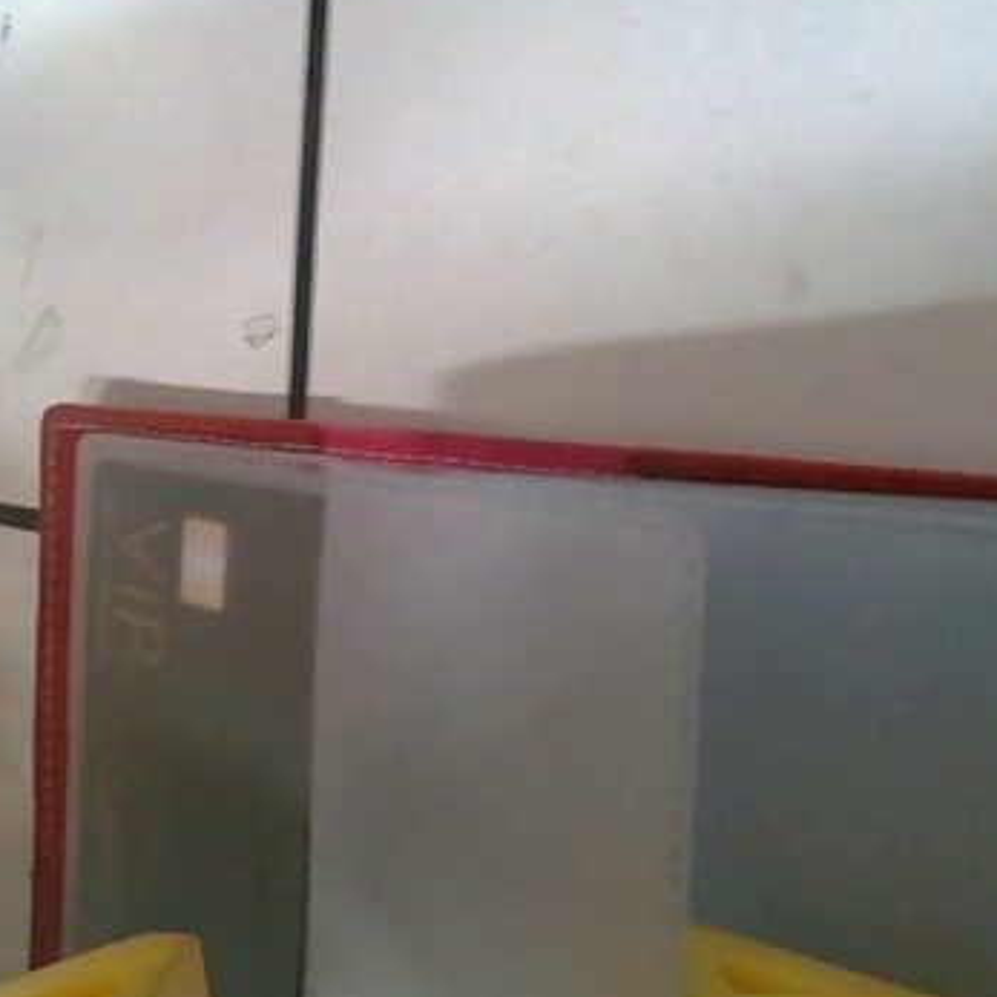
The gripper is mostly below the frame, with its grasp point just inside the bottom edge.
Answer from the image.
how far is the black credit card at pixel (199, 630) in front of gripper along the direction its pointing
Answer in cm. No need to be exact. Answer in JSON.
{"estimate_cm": 6}
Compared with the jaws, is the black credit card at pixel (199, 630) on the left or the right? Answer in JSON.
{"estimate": "left"}
